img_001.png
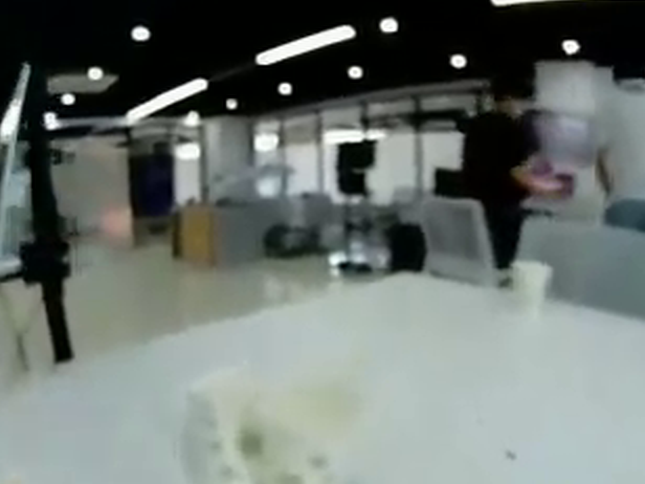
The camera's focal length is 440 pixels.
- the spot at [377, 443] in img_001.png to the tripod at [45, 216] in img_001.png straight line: 22.9 inches
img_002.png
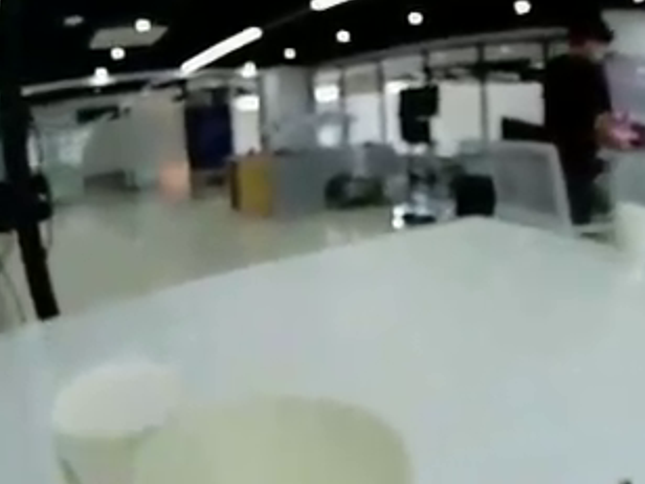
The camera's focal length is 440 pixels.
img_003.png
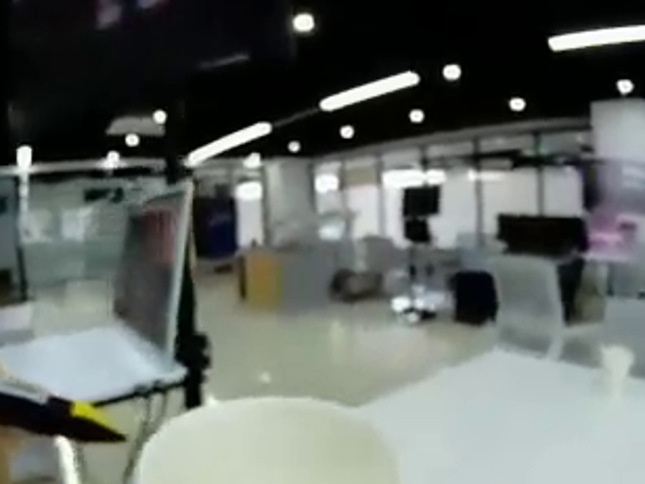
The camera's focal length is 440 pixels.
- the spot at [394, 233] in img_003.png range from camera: 248.4 inches
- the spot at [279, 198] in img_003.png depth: 243.1 inches
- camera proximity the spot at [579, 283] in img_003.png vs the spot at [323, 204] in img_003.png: the spot at [579, 283] in img_003.png
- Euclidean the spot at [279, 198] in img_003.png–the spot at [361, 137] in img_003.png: 57.2 inches
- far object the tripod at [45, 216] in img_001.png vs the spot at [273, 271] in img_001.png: the spot at [273, 271] in img_001.png
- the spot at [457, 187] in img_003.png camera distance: 241.1 inches
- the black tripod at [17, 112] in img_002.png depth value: 17.9 inches
